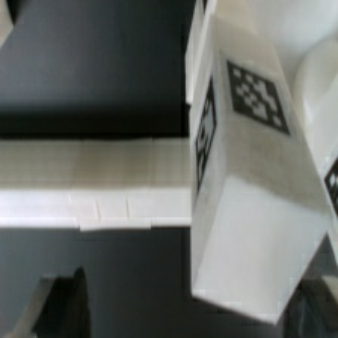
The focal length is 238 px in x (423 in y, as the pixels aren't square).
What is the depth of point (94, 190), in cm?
15.5
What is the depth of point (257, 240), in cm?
6.9
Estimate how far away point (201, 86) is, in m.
0.102
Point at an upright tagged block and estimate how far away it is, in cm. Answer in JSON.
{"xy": [249, 151], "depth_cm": 6.8}
